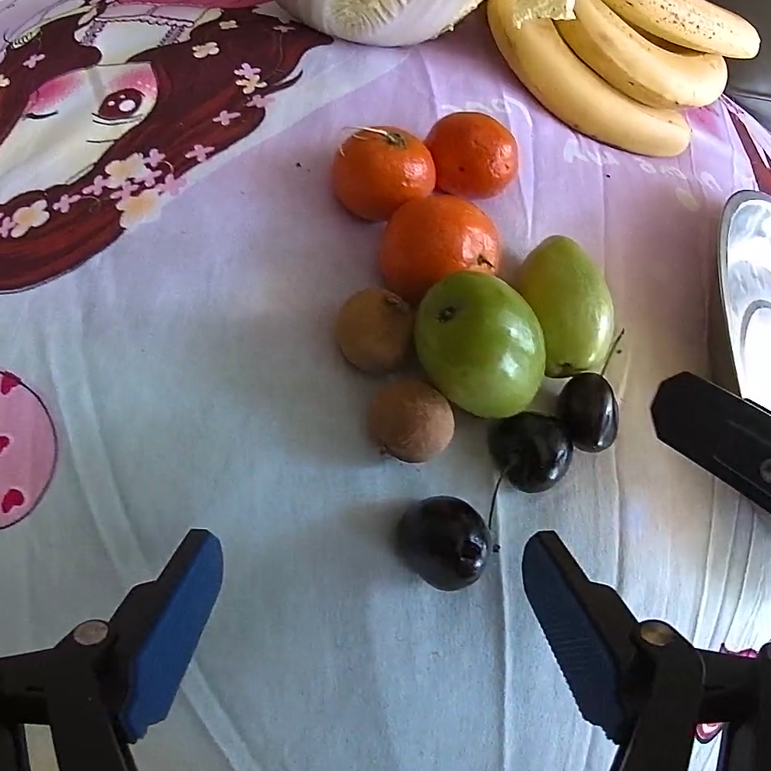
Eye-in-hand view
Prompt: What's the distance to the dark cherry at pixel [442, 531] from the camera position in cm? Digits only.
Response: 12.9

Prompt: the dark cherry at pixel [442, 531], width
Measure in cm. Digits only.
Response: 2.8

